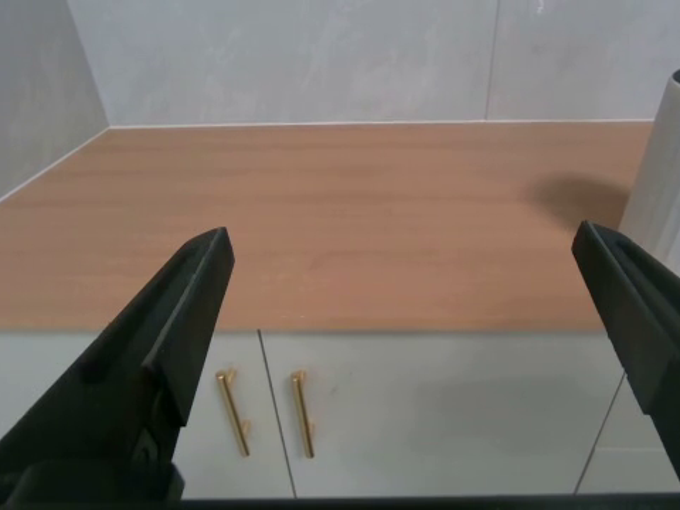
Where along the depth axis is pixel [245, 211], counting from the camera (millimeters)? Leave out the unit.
627
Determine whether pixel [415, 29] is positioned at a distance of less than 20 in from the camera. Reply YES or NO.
NO
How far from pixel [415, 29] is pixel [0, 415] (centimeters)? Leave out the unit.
87.1
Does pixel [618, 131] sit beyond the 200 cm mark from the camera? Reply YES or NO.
NO
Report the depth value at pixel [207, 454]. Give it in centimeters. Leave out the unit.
63.7
